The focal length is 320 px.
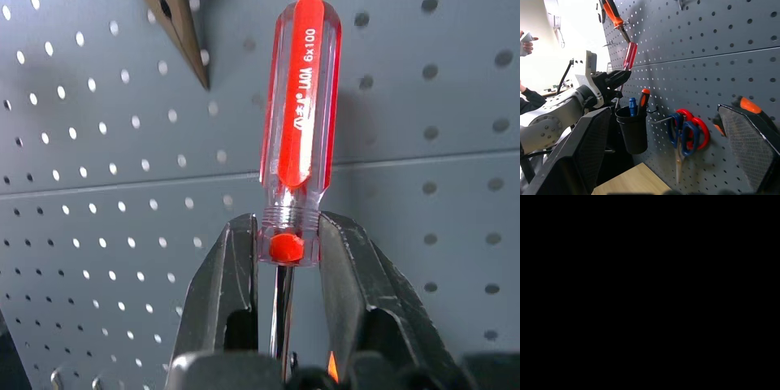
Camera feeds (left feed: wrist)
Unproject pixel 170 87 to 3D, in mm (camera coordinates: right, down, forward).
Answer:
(-48, -59, 171)

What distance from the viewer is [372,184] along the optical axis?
6.03 inches

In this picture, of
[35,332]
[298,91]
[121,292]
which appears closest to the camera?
[298,91]

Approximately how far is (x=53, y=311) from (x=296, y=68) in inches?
10.93

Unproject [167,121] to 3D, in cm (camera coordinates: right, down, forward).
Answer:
(-5.1, -4.2, 17.7)

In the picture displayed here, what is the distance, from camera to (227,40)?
0.15 m

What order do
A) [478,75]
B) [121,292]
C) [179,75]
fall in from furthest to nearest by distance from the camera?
[121,292]
[179,75]
[478,75]

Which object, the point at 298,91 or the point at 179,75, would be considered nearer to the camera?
the point at 298,91

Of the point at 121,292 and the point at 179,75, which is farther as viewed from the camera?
the point at 121,292

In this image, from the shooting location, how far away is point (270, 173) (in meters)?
0.10

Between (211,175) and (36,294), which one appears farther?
(36,294)

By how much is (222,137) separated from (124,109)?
2.47 inches

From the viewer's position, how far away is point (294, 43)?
104mm

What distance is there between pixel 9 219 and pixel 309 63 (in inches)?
10.26

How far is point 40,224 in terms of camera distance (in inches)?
9.24

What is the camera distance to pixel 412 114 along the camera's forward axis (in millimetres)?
139

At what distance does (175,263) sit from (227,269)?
14.3 cm

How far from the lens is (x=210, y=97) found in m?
0.17

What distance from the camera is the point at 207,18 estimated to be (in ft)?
0.51

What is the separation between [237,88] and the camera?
0.16 meters

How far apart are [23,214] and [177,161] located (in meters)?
0.15

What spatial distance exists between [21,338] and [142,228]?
20.1 centimetres

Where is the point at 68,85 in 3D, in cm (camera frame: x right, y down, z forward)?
(-11.7, -6.8, 19.1)
